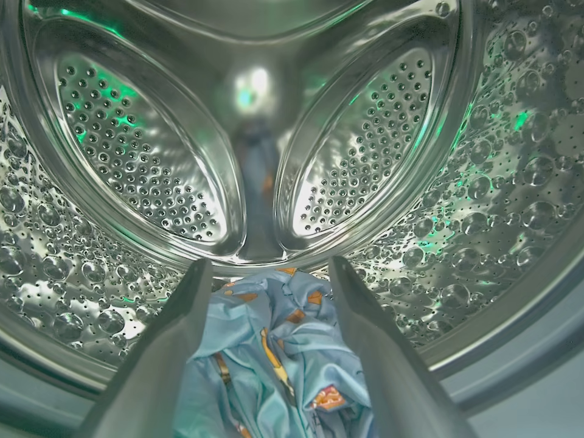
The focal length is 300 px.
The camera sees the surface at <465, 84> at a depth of 35.6 centimeters.
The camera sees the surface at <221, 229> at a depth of 42.7 centimeters.
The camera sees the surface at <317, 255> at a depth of 45.7 centimeters.
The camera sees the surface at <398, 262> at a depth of 37.5 centimeters.
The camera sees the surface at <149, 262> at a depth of 36.6 centimeters.
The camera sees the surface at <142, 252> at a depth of 37.1 centimeters.
